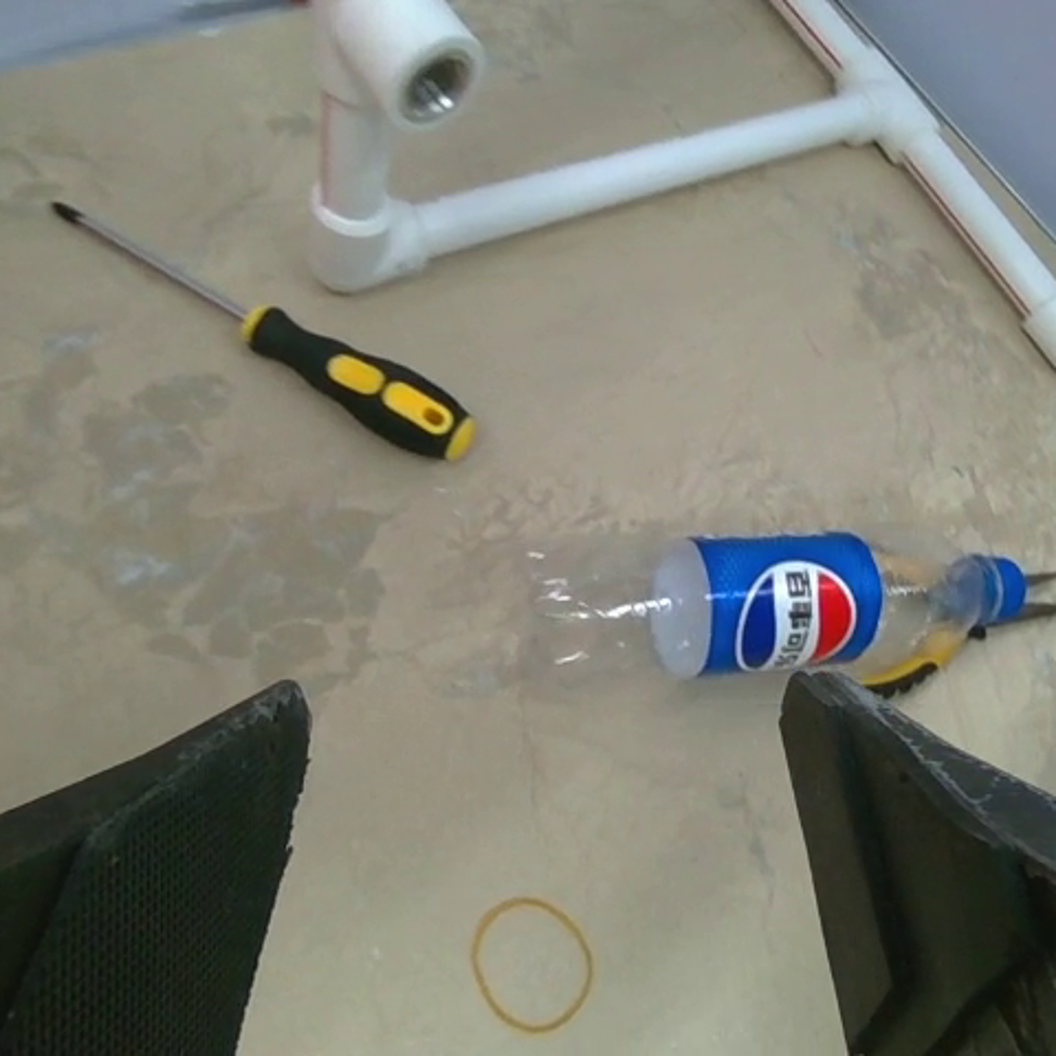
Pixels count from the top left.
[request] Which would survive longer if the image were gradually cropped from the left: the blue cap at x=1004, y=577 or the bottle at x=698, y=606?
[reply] the blue cap
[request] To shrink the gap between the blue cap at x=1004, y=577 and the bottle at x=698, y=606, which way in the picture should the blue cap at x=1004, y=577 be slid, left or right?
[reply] left
